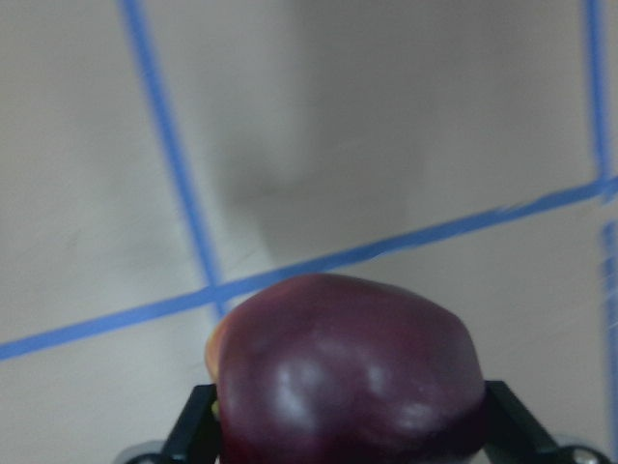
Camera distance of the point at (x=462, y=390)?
136 millimeters
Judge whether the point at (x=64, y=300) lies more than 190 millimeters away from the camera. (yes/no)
yes
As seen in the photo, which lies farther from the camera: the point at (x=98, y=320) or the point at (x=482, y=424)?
the point at (x=98, y=320)
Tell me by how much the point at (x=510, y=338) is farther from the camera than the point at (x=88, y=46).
42 millimeters
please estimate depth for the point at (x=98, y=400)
267 millimeters
